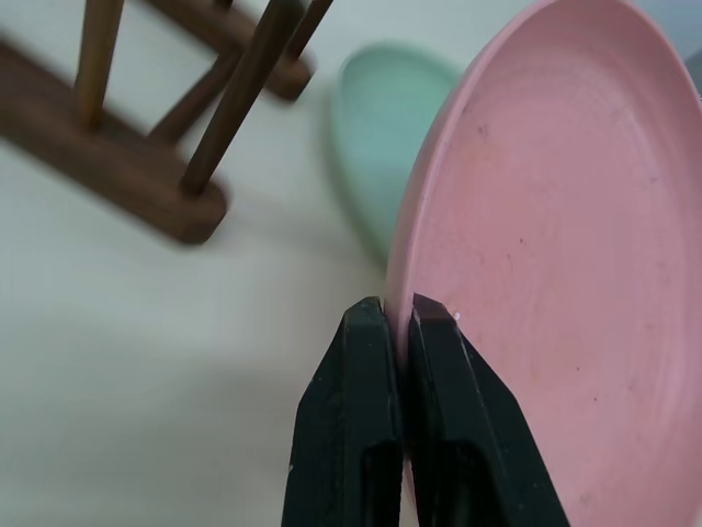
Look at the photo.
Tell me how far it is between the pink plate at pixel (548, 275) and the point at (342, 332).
9.7 cm

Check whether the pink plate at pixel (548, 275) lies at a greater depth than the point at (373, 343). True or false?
true

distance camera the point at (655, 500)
16.4 cm

